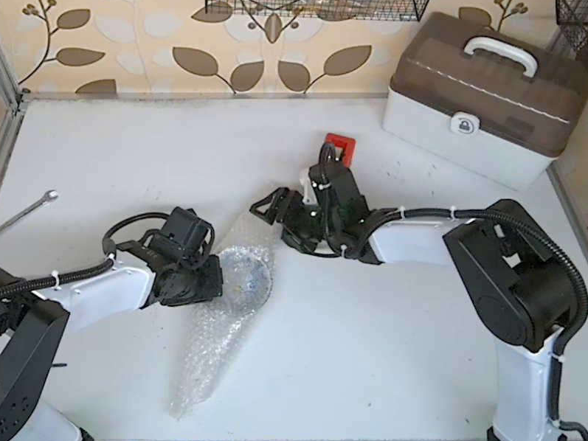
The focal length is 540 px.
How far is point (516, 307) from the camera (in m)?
0.519
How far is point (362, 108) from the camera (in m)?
1.207
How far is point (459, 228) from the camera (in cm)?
57.7
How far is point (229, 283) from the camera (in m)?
0.890
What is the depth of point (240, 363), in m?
0.854
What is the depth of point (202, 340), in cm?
81.4
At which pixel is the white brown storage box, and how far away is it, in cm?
(498, 105), 93.1 cm
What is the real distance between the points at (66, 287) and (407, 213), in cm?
42.0
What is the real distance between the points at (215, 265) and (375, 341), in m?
0.287
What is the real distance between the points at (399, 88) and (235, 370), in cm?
60.9
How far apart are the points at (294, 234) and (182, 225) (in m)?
0.231
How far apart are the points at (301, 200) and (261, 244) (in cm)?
10.1
